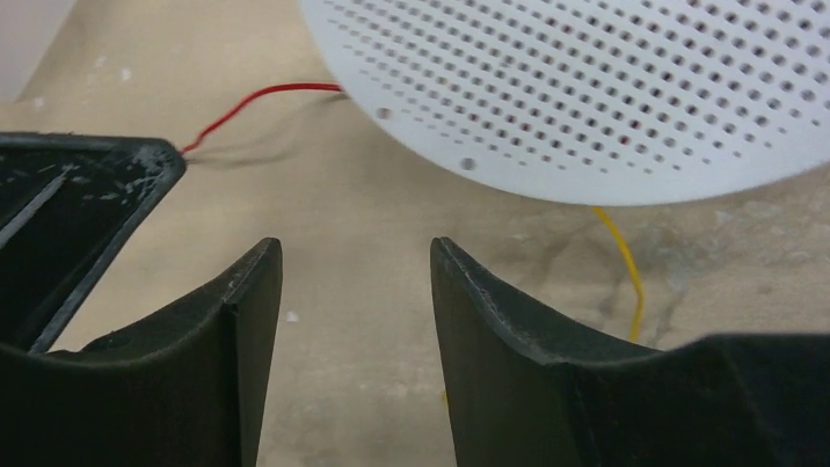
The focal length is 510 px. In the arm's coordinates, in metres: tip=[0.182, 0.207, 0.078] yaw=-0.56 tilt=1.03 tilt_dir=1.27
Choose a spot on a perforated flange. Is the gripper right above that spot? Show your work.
Perforated flange: at (602, 70)
Going straight down, the gripper lands at: (422, 244)
Gap right in the picture ≈ 0.069 m
Gap up in the picture ≈ 0.047 m
Picture right, in the arm's axes = (cos(yaw), sin(yaw)) = (cos(-0.56), sin(-0.56)) = (0.847, -0.531)
Picture up, in the arm's axes = (-sin(yaw), cos(yaw)) = (0.531, 0.847)
Move = gap right × picture right + gap up × picture up = 0.069 × (0.847, -0.531) + 0.047 × (0.531, 0.847) = (0.083, 0.003) m
Goal = tip + move = (0.182, 0.207) + (0.083, 0.003) = (0.265, 0.210) m
Length of the move = √(0.083² + 0.003²) = 0.083 m
Lined up (within 0.02 m)? 0.083 ≥ 0.02, so no
